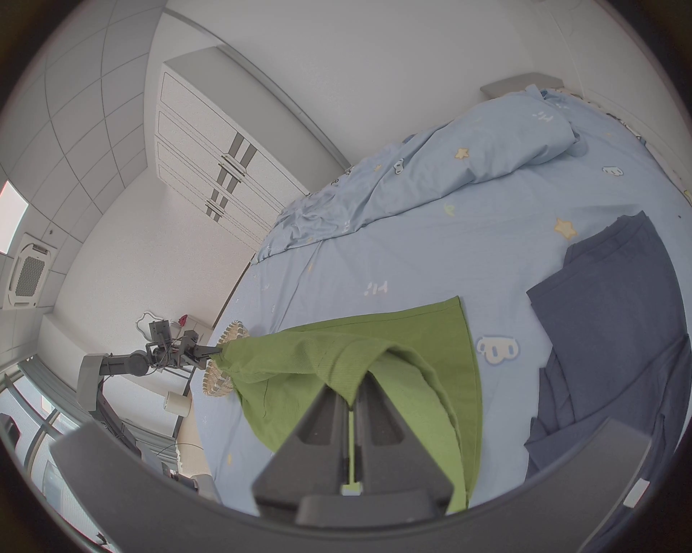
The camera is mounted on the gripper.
Q: Is the point at column 204, row 332 further back in the scene than the point at column 403, row 225?
A: Yes.
Q: I need the actual distance from the point at column 514, row 262 to the point at column 485, row 315, not the on-screen one. In mm, please. Roughly is fine.
A: 89
Q: What's the spatial distance between the point at column 285, row 251 and the point at column 204, row 332 in mm? Roughly is fine.
A: 2911
Q: nearer the camera? the point at column 338, row 114 or the point at column 485, row 315
A: point at column 485, row 315
Q: the depth at the point at column 425, row 274 in mm? Roughly is fine.
A: 301
